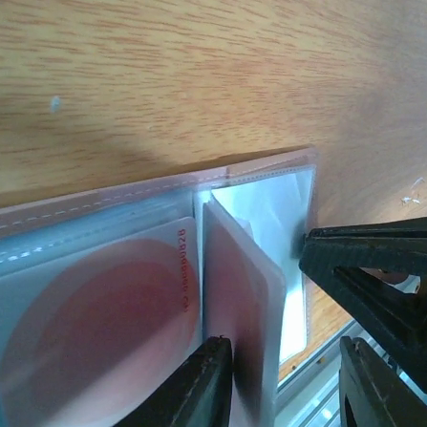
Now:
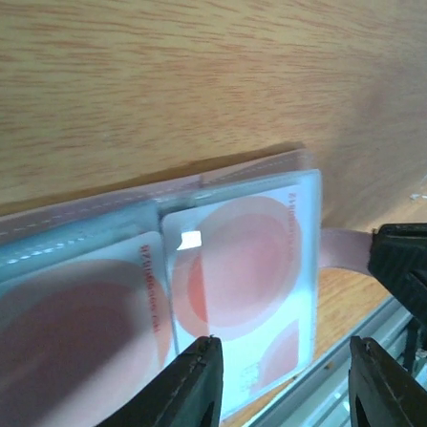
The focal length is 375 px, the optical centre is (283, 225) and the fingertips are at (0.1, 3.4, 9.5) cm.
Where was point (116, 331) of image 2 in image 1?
[154, 308]
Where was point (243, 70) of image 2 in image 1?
[267, 72]
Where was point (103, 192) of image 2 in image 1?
[145, 179]
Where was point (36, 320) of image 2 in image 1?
[90, 293]
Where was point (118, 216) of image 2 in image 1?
[159, 201]
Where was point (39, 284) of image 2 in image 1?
[93, 260]
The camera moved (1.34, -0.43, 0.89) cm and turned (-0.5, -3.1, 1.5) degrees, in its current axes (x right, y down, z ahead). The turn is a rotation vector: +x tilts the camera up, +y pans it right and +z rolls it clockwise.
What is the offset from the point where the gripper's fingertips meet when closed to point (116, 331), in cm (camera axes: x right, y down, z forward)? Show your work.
Same point in image 1: (154, 308)
Lens distortion: small
With the camera's turn undone = (154, 308) rotated by (0.5, 3.1, -1.5) degrees = (179, 306)
Shift in x = 179 − 116 = 63 px
Pixels from centre = 179 − 283 = -104 px
Depth = (focal length × move right − pixels from centre × move ahead) / shift = (375 × 1.34 − (-104) × 0.89) / 63 = (502.5 − (-92.56)) / 63 = 595.06 / 63 = 9.4 cm
Right of the camera = (x − centre x) × depth / focal length = (116 − 283) × 9.4 / 375 = -4.2 cm
Down from the camera = (y − centre y) × depth / focal length = (331 − 225) × 9.4 / 375 = 2.7 cm
Offset = (right, down, depth) − fingertips = (-4.2, 2.7, 9.4) − (0.1, 3.4, 9.5) = (-4.3, -0.7, -0.1) cm
Between the fingers? maybe
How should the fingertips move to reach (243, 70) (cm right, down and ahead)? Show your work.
Same point in image 1: (267, 72)
Lens distortion: small
With the camera's turn undone = (267, 72) rotated by (0.5, 3.1, -1.5) degrees = (283, 69)
Shift in x = 283 − 243 = 40 px
Pixels from centre = 283 − 283 = 0 px
Depth = (focal length × move right − pixels from centre × move ahead) / shift = (375 × 1.34 − 0 × 0.89) / 40 = (502.5 − 0) / 40 = 502.5 / 40 = 12.6 cm
Right of the camera = (x − centre x) × depth / focal length = (243 − 283) × 12.6 / 375 = -1.3 cm
Down from the camera = (y − centre y) × depth / focal length = (70 − 225) × 12.6 / 375 = -5.2 cm
Offset = (right, down, depth) − fingertips = (-1.3, -5.2, 12.6) − (0.1, 3.4, 9.5) = (-1.4, -8.6, 3.1) cm
Between the fingers? no
